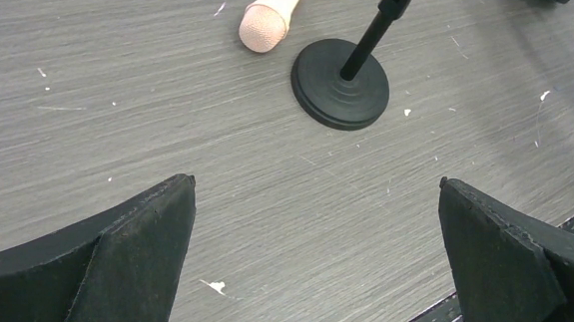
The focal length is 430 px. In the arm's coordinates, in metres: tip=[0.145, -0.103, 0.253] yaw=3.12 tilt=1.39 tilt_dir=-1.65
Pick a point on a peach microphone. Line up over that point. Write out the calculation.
Peach microphone: pixel (263, 31)
Where the gripper would land: (223, 291)
Gap right in the image ~ 0.008 m
Gap up in the image ~ 0.245 m
Image right, in the arm's axes = (cos(yaw), sin(yaw)) = (cos(3.12), sin(3.12)) = (-1.000, 0.022)
Image up, in the arm's axes = (-sin(yaw), cos(yaw)) = (-0.022, -1.000)
Move = gap right * image right + gap up * image up = 0.008 * (-1.000, 0.022) + 0.245 * (-0.022, -1.000) = (-0.013, -0.245) m
Goal = tip + move = (0.145, -0.103) + (-0.013, -0.245) = (0.132, -0.348) m
Length of the move = sqrt((-0.013)**2 + (-0.245)**2) = 0.245 m
Lined up before moving (within 0.02 m)? 0.245 >= 0.02, so no
